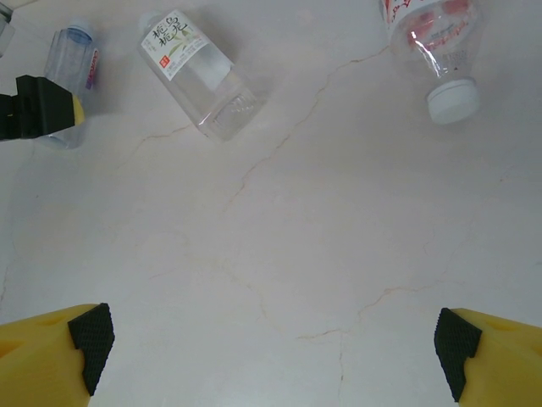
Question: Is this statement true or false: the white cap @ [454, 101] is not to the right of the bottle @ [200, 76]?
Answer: False

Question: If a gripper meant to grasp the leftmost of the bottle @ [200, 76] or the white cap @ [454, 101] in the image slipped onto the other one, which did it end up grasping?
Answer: The white cap

